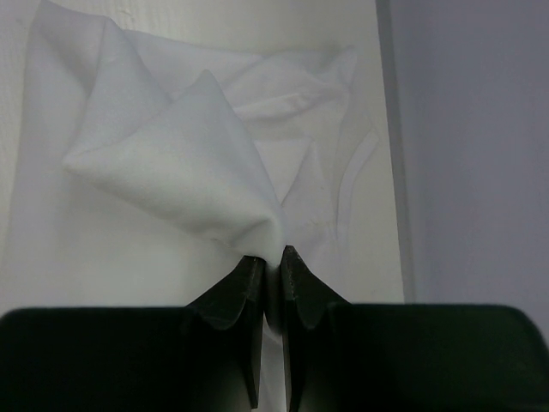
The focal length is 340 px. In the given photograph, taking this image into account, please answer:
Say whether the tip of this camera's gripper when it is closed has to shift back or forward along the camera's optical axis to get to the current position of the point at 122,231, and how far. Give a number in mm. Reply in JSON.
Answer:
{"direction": "forward", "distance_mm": 50}

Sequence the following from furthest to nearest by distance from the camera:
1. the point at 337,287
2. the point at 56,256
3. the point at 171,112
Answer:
the point at 337,287 > the point at 56,256 > the point at 171,112

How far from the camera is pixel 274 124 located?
24.8cm

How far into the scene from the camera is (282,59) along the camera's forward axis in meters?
0.246

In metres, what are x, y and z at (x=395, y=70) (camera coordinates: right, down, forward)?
(0.118, -0.126, 0.318)

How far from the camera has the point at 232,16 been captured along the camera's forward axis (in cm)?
23.3

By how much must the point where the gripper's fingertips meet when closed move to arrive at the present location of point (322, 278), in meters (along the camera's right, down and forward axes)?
(0.041, 0.040, 0.127)

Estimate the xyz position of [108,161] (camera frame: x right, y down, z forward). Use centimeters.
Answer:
(-5.2, -1.4, 10.6)

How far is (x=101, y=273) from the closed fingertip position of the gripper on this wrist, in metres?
0.110

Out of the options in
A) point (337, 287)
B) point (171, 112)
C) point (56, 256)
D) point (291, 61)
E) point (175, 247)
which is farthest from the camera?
point (337, 287)

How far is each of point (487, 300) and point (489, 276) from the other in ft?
0.072

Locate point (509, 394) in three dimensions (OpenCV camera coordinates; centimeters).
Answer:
(2.0, 1.6, 2.8)

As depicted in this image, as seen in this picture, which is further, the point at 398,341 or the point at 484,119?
the point at 484,119

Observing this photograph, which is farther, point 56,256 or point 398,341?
point 56,256

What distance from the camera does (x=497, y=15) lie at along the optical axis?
0.822 feet

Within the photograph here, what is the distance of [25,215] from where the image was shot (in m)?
0.176

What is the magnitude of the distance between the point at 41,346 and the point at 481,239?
0.327 meters

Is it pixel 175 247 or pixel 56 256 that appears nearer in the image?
pixel 56 256

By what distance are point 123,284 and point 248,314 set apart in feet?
0.473

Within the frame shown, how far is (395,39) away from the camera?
314 millimetres

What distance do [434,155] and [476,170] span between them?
0.134 feet

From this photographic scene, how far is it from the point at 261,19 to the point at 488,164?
21.3cm

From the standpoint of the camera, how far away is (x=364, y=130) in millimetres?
297

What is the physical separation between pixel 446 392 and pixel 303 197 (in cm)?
23.5

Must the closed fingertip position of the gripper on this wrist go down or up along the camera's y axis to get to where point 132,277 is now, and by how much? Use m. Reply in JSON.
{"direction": "down", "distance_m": 0.023}

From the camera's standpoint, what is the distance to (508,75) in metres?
0.250

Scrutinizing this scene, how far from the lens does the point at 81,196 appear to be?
188 mm
